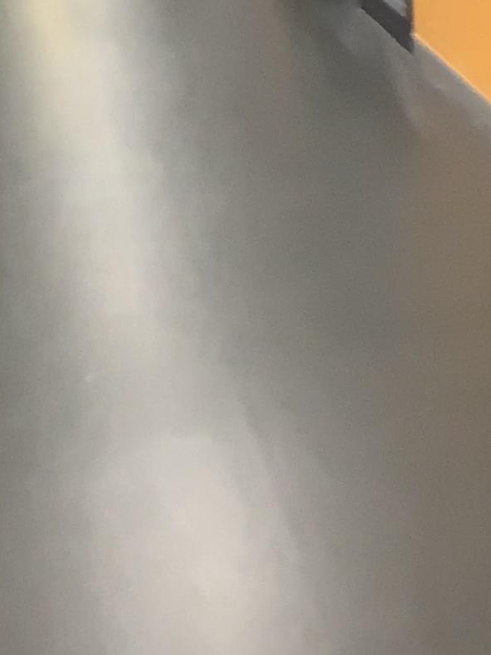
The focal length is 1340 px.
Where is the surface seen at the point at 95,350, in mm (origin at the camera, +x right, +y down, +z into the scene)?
(-319, 49, 2848)

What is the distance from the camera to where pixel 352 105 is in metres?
3.98

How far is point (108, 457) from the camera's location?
8.19 ft

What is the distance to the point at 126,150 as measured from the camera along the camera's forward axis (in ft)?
12.7

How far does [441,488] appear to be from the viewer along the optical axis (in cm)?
231

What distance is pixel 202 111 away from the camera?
160 inches

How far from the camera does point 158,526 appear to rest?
2303 millimetres

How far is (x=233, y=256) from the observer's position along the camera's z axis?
317 cm

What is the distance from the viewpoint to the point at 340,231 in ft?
10.6

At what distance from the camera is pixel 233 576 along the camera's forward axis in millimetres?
2166
